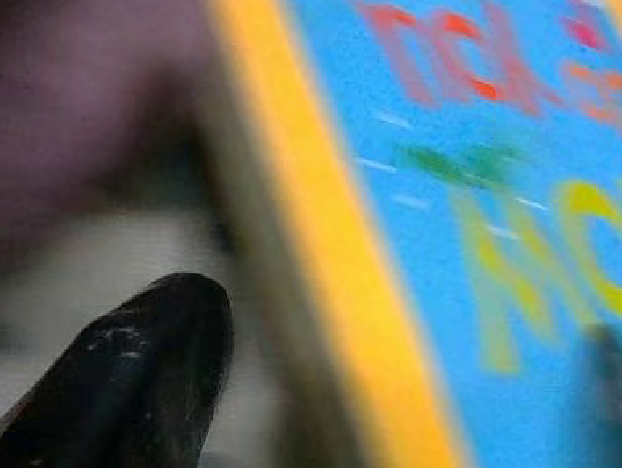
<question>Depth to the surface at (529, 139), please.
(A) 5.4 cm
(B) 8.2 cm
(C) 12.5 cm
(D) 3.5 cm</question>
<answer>(C)</answer>
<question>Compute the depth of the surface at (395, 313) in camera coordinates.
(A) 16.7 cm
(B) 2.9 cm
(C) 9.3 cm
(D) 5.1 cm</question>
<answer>(C)</answer>
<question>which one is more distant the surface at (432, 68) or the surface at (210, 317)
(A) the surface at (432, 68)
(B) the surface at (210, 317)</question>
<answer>(A)</answer>
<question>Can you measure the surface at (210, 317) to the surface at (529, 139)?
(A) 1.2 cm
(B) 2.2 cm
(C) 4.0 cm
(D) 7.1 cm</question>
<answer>(D)</answer>
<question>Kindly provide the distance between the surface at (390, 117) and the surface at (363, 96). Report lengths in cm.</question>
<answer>0.6 cm</answer>
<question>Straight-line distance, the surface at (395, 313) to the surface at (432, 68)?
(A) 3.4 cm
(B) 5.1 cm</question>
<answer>(B)</answer>
